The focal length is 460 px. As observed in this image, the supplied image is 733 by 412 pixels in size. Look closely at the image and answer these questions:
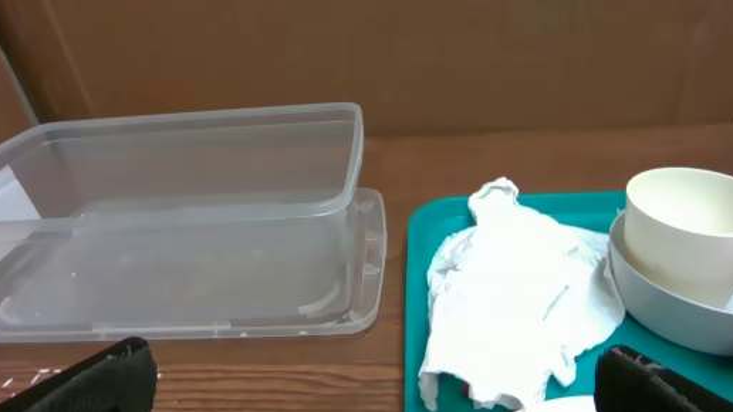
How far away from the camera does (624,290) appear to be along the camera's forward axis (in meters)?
0.303

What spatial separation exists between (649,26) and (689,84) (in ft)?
0.312

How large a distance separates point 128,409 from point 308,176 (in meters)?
0.378

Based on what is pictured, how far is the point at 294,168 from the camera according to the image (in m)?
0.454

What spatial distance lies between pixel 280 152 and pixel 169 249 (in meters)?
0.172

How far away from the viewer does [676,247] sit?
252mm

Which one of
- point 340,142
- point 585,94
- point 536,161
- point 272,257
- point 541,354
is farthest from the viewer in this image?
point 585,94

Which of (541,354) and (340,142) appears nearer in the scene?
(541,354)

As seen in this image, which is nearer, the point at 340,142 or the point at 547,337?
the point at 547,337

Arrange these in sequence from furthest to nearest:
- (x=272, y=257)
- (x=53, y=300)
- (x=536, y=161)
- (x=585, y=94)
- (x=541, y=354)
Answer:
1. (x=585, y=94)
2. (x=536, y=161)
3. (x=53, y=300)
4. (x=272, y=257)
5. (x=541, y=354)

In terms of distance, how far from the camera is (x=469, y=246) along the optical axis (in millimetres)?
349

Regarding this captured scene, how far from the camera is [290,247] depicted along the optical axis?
292mm

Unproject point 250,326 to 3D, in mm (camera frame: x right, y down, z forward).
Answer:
(-83, 86, 334)

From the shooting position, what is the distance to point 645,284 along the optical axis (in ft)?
0.900

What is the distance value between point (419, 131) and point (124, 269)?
403 mm

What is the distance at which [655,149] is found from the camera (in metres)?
0.515

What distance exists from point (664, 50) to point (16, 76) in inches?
33.46

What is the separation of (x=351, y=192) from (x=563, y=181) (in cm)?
28.4

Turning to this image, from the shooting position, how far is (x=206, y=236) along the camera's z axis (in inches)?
11.37

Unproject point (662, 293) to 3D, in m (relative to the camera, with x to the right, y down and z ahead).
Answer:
(0.174, 0.051, 0.265)

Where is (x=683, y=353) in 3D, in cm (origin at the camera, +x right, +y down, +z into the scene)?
(19.8, 9.2, 28.1)

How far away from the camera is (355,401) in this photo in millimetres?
281

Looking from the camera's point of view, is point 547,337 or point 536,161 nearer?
point 547,337
